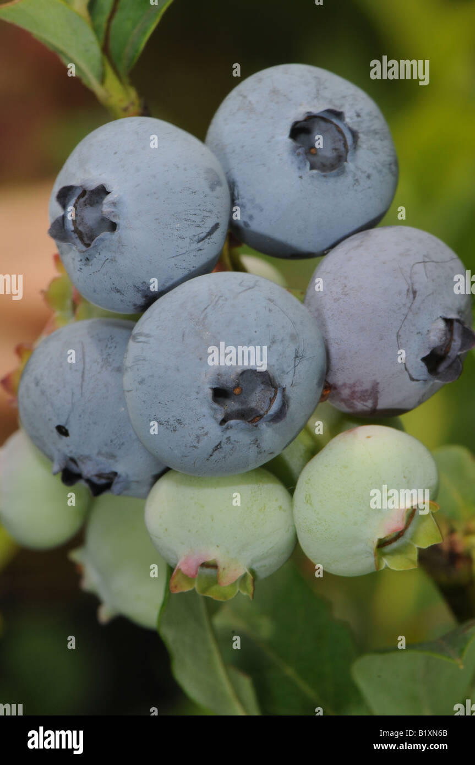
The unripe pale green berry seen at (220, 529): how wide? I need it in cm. About 1.2 cm.
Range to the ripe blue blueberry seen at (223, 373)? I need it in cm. Estimated at 7.8 cm.
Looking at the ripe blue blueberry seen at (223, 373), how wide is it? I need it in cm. Something like 1.6 cm.
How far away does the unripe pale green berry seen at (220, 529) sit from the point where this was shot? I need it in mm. Roughly 86 mm.
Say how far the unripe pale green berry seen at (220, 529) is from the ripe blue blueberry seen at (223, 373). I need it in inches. About 0.6 in apart.
